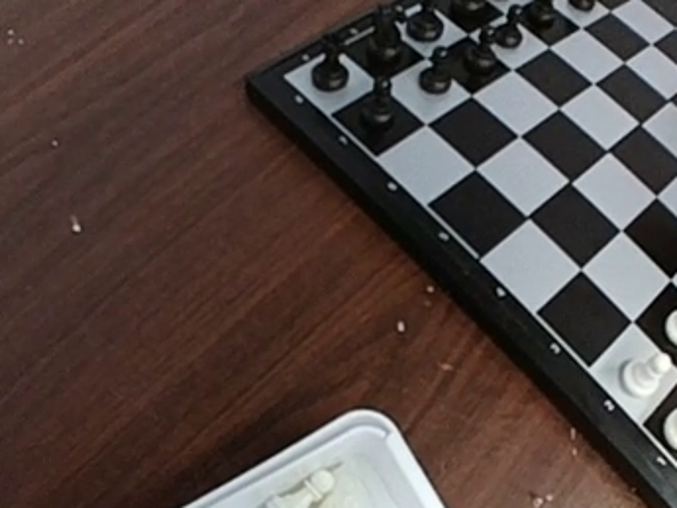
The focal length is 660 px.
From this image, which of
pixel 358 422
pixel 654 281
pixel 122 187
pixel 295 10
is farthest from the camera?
pixel 295 10

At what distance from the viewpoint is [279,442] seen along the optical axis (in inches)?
9.63

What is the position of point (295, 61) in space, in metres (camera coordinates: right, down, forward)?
(-0.021, -0.095, 0.317)

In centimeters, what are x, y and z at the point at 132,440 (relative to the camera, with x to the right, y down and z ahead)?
(-8.1, 7.1, 24.1)

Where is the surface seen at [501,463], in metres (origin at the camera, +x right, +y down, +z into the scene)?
(0.064, 0.081, 0.244)

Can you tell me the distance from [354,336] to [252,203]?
3.05 inches

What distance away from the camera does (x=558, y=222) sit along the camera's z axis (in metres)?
0.280

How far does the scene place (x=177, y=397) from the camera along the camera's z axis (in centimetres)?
25.0

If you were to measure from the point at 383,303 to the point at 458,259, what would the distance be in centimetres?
3.6

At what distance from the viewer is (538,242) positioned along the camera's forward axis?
10.78 inches

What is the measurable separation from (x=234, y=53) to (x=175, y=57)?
31mm

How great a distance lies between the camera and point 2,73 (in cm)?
33.1

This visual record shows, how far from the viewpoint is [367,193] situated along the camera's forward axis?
283 mm

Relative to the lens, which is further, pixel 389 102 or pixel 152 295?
pixel 389 102

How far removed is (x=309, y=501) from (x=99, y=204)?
16.4 cm

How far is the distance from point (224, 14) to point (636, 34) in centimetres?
23.6

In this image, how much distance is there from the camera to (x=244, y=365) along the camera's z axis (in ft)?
0.847

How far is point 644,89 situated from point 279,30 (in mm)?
200

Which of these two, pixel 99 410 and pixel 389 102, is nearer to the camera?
pixel 99 410

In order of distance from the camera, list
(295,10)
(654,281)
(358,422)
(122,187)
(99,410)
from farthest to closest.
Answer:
(295,10)
(122,187)
(654,281)
(99,410)
(358,422)

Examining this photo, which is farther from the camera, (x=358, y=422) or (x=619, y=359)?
(x=619, y=359)

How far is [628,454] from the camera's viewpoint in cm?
23.2

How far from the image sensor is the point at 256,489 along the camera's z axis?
0.201 m
